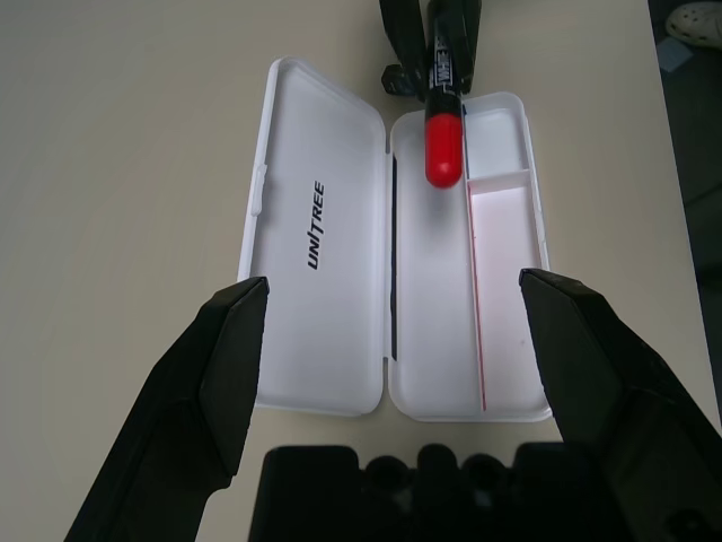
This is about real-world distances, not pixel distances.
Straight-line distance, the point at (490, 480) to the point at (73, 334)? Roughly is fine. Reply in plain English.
Approximately 37 cm.
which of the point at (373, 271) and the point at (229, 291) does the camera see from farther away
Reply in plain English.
My answer is the point at (373, 271).
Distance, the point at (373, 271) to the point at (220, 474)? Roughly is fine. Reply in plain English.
About 18 cm apart.
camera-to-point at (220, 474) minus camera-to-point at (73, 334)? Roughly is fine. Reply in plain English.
I'd say -25 cm.
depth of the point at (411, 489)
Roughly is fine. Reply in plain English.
Its depth is about 6 cm.
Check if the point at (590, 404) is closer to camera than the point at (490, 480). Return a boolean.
False
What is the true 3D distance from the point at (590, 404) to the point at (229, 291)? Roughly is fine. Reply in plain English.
8 cm or so.
